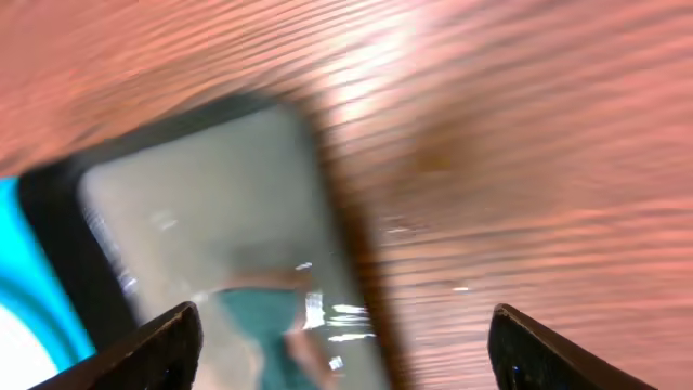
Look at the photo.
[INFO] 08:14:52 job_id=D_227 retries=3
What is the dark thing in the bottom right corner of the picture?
It is one of the gripper's fingers.
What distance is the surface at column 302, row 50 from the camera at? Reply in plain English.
Looks like 7.7 inches.
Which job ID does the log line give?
D_227
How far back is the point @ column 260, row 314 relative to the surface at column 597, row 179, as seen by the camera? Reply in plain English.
Roughly 2.3 inches.
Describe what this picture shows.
A blurry close-up shows a reddish-brown wooden surface with a dark-edged grey tray-like object holding something teal and brown, a bright blue and white item at the left edge, and two dark gripper fingertips at the bottom.
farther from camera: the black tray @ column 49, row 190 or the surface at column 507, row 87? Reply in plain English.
The black tray @ column 49, row 190, I'd say.
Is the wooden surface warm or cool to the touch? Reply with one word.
Unknown
